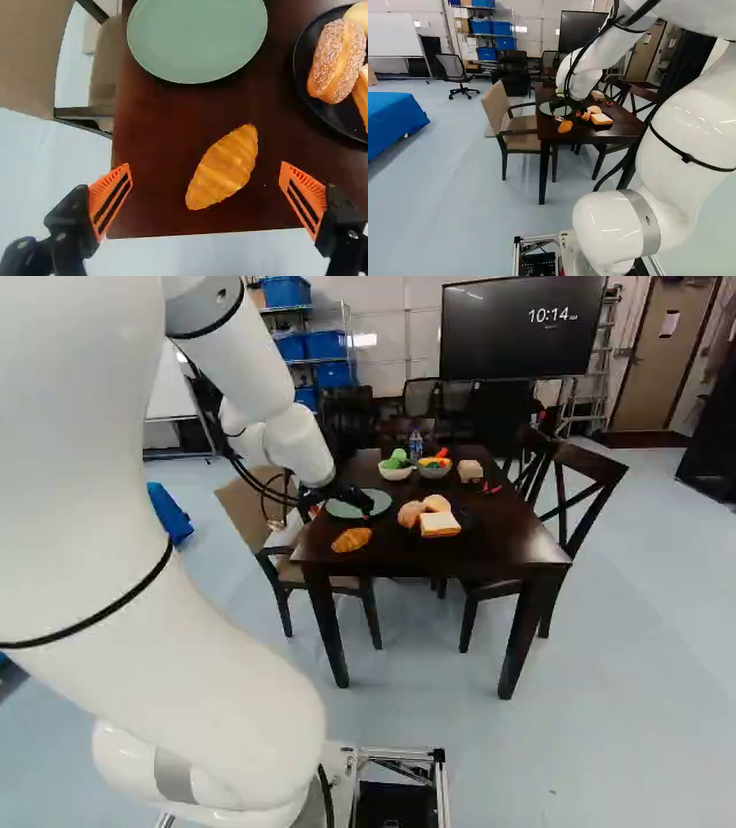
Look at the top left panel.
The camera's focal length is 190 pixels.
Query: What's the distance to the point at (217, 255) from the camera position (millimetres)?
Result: Approximately 901 millimetres.
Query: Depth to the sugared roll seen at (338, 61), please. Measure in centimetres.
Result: It's 22.7 centimetres away.
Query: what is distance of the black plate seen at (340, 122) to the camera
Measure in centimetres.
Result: Maybe 25.9 centimetres.
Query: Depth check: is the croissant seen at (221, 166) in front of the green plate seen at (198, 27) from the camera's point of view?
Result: Yep.
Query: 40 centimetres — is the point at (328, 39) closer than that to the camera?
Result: Yep.
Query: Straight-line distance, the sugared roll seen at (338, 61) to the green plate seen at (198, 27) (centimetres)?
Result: Just about 24.0 centimetres.
